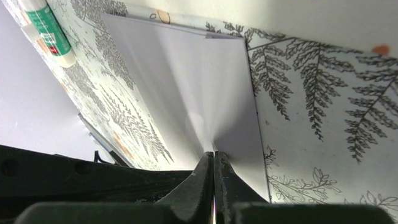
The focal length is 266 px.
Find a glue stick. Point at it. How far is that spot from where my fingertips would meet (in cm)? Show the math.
Where the fingertips would meet: pixel (215, 157), depth ≈ 14.9 cm
Glue stick: pixel (46, 25), depth ≈ 24.3 cm
Forward = object depth - fingertip depth = 24.3 - 14.9 = 9.4 cm
Right of the fingertips ≈ -15.6 cm
Down from the fingertips ≈ -10.9 cm
Total distance = √(forward² + right² + down²) = √(9.4² + (-15.6)² + (-10.9)²) = 21.2 cm
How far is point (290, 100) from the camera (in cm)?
8.6
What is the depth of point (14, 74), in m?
0.616
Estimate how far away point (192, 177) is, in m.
0.103
